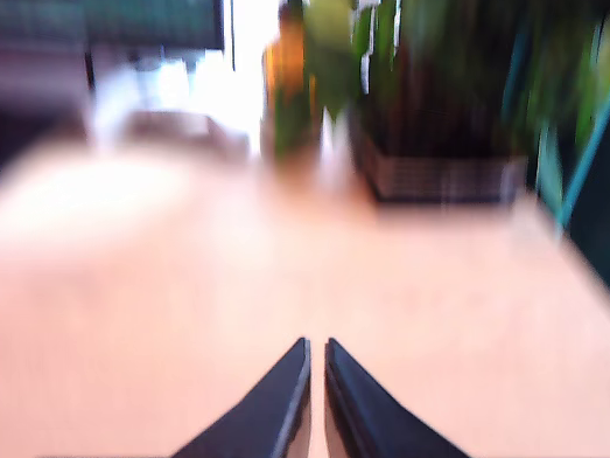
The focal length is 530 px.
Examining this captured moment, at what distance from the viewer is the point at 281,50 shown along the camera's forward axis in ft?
1.579

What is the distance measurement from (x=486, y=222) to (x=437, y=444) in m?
0.401

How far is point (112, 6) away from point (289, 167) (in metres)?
0.209

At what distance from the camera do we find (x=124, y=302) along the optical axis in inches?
13.78

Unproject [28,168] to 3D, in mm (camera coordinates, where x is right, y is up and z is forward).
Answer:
(-255, 55, 495)

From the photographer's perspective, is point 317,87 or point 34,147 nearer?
point 317,87

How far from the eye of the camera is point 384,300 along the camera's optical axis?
0.364m

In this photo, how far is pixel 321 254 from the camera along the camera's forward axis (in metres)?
0.407

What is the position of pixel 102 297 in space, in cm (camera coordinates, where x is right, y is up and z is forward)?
(-13.5, -4.5, 35.3)

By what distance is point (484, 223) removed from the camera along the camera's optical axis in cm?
45.5

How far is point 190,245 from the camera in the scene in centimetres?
40.7

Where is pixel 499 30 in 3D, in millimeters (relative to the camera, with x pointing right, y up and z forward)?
(140, 142, 386)

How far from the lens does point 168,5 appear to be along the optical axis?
1.267ft

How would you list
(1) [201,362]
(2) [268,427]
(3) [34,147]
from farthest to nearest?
(3) [34,147]
(1) [201,362]
(2) [268,427]

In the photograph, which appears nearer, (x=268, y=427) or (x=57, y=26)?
(x=268, y=427)

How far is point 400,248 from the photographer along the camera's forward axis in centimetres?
41.8

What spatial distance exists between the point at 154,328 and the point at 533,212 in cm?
34.0

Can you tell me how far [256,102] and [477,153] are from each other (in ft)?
0.734

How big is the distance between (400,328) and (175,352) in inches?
5.57

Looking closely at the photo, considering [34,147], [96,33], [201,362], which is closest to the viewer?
[201,362]

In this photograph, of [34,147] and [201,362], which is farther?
[34,147]

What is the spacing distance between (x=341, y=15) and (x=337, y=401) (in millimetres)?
341

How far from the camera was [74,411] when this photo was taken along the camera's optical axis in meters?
0.277
